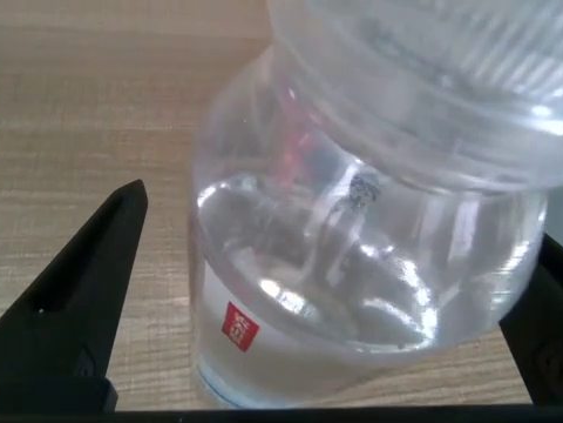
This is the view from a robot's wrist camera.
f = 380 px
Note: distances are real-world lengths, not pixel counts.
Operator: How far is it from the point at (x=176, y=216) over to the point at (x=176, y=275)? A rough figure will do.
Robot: 0.03 meters
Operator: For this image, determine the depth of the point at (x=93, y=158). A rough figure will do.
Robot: 0.22 meters
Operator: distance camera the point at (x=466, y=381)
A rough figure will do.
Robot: 0.20 meters
